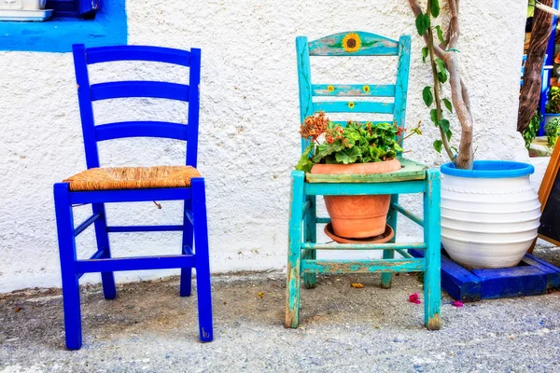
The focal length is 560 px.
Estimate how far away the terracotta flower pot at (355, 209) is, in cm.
212.9
